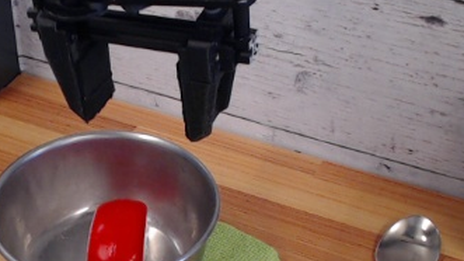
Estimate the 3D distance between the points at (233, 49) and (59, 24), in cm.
7.4
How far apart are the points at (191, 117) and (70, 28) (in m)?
0.06
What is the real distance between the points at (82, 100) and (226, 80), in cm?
6.4
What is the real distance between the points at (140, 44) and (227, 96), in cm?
4.5
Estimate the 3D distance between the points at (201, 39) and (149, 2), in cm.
2.4
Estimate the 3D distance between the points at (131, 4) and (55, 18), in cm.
3.9
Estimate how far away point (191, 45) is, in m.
0.33
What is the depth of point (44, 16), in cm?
35.2
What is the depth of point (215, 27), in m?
0.32
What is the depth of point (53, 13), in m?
0.35
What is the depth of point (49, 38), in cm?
35.6
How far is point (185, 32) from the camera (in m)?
0.34
